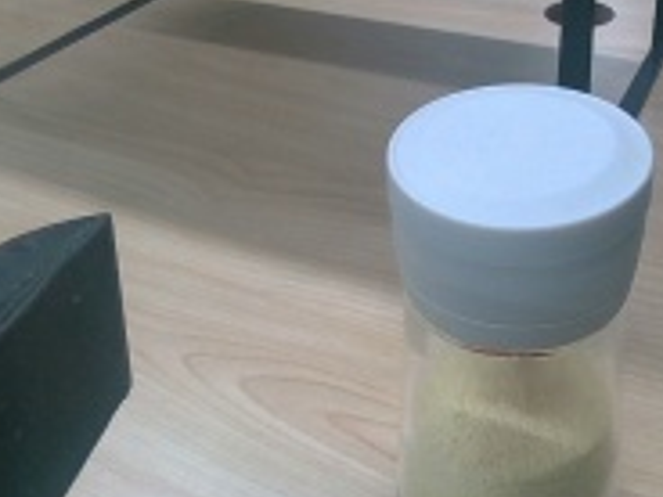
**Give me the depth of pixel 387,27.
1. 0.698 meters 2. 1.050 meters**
1

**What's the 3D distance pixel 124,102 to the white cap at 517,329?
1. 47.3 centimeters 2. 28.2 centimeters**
1

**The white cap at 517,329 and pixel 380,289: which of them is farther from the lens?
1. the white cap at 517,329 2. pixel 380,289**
2

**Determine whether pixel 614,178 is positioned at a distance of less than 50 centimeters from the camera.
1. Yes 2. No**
1

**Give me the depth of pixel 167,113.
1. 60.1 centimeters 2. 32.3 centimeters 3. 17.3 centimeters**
1

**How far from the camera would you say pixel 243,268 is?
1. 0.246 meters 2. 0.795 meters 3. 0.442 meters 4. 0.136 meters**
3

